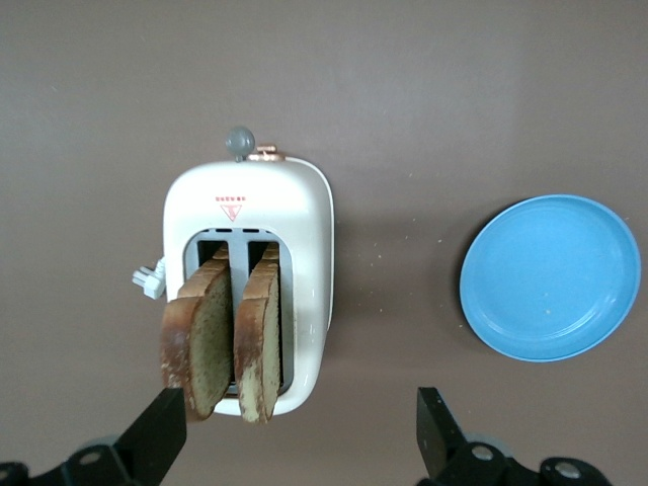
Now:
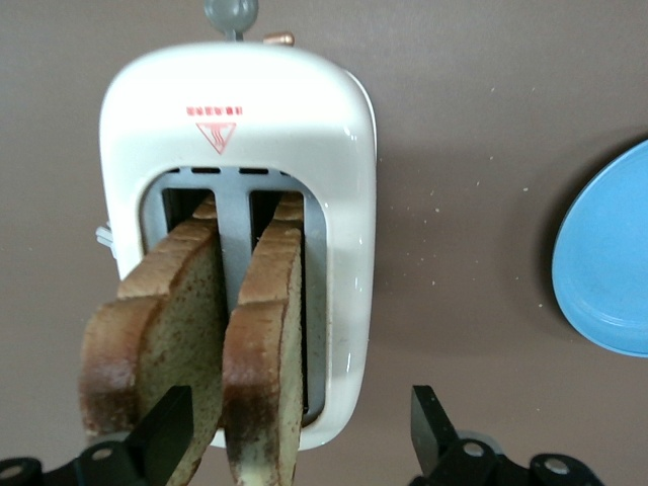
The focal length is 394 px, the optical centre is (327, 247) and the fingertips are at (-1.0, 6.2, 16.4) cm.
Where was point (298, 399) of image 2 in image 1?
[276, 363]
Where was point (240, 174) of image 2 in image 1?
[243, 232]
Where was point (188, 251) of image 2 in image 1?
[213, 275]
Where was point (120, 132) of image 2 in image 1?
[177, 210]
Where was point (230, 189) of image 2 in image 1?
[237, 241]
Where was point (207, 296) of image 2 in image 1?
[221, 304]
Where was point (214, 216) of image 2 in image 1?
[226, 257]
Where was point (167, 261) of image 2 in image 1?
[202, 280]
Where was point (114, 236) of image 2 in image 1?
[167, 269]
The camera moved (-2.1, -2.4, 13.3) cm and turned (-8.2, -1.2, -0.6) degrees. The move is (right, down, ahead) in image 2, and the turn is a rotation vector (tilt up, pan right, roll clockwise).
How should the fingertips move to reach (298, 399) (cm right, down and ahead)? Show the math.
Match in image 1: (276, 363)
Lens distortion: small
Corrected for the turn = (276, 363) rotated by (8.2, 1.2, 0.6) degrees = (285, 303)
Parallax in y = 303 - 399 = -96 px
Pixels from centre = 303 - 247 = 56 px
Depth = (focal length * move down - pixels from centre * move ahead) / parallax = (394 * (-2.4) - 56 * 13.3) / (-96) = (-945.6 - 744.8) / (-96) = -1690.4 / (-96) = 17.6 cm
Right of the camera = (x - centre x) * depth / focal length = (298 - 327) * 17.6 / 394 = -1.3 cm
Down from the camera = (y - centre y) * depth / focal length = (399 - 247) * 17.6 / 394 = 6.8 cm
Offset = (right, down, depth) - fingertips = (-1.3, 6.8, 17.6) - (-1.0, 6.2, 16.4) = (-0.3, 0.6, 1.2) cm
Between the fingers? maybe
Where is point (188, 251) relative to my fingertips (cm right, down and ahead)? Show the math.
Match in image 1: (213, 275)
Lens distortion: small
Corrected for the turn = (213, 275) rotated by (8.2, 1.2, 0.6) degrees = (222, 217)
Parallax in x = 222 - 188 = 34 px
Pixels from centre = 222 - 327 = -105 px
Depth = (focal length * move right - pixels from centre * move ahead) / parallax = (394 * (-2.1) - (-105) * 13.3) / 34 = (-827.4 - (-1396.5)) / 34 = 569.1 / 34 = 16.7 cm
Right of the camera = (x - centre x) * depth / focal length = (188 - 327) * 16.7 / 394 = -5.9 cm
Down from the camera = (y - centre y) * depth / focal length = (251 - 247) * 16.7 / 394 = 0.2 cm
Offset = (right, down, depth) - fingertips = (-5.9, 0.2, 16.7) - (-1.0, 6.2, 16.4) = (-4.9, -6.0, 0.3) cm
Between the fingers? no
